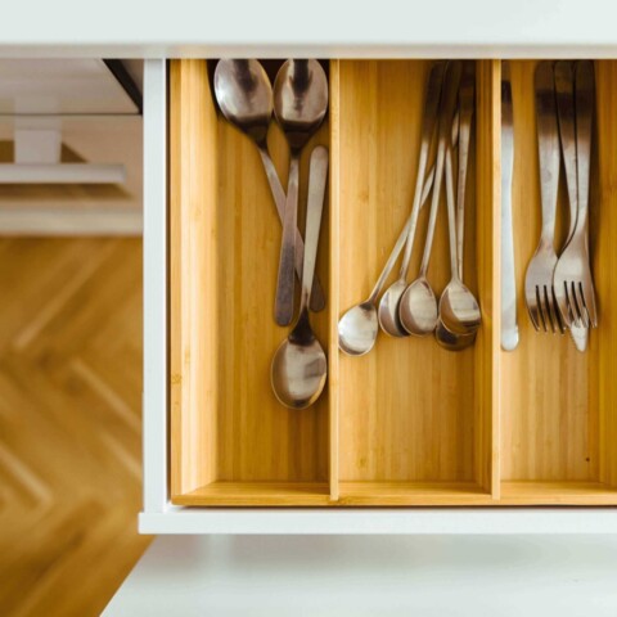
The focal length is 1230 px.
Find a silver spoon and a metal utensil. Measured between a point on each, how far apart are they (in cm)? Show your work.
Silver spoon: pixel (422, 165), depth ≈ 91.3 cm
Metal utensil: pixel (507, 219), depth ≈ 90.4 cm
Difference across the image ≈ 7.3 cm
Depth difference = 91.3 − 90.4 = 0.9 cm
Straight-line distance = √(difference across the image² + depth difference²) = √(7.3² + 0.9²) = 7.4 cm
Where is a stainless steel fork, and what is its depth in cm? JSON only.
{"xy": [548, 203], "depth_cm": 90.4}
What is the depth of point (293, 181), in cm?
90.9
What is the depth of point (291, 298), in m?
0.910
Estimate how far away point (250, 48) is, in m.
0.787
